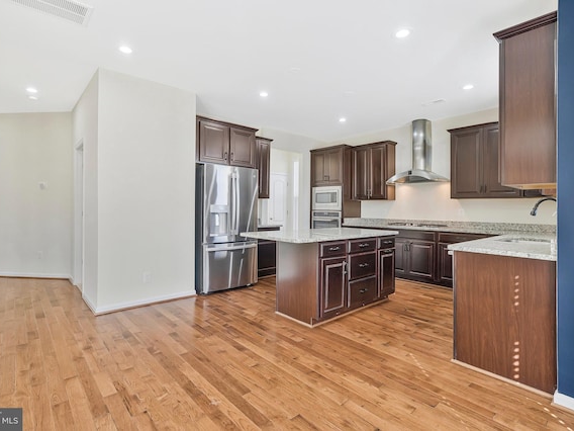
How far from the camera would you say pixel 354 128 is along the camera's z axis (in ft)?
20.5

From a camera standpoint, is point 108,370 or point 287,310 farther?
point 287,310

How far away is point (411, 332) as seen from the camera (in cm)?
315

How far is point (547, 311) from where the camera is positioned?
2.09 metres

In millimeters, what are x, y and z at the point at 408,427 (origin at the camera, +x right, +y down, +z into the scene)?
(662, 1155, 1748)

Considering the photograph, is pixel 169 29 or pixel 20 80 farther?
pixel 20 80

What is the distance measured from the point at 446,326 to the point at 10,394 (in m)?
3.68

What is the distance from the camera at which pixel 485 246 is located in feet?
7.95

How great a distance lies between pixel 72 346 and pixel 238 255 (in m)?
2.39

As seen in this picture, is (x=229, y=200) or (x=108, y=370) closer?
(x=108, y=370)

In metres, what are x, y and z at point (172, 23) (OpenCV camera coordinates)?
(-0.97, -1.62, 2.64)

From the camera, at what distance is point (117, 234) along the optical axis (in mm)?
3574

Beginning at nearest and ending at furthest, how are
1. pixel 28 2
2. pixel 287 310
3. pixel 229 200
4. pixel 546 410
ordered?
pixel 546 410 → pixel 28 2 → pixel 287 310 → pixel 229 200

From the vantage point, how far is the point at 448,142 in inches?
215

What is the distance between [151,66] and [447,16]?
290cm

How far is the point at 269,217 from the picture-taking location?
690 cm

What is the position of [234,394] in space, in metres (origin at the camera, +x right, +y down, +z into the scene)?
(-0.34, 1.15, 2.02)

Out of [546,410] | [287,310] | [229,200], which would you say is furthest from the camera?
[229,200]

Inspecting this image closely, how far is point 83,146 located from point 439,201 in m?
5.70

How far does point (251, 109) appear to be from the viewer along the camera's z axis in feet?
16.6

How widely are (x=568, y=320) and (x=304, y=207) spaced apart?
5.32 meters

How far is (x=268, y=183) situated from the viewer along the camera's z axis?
5.81 meters

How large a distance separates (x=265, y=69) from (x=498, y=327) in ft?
10.6
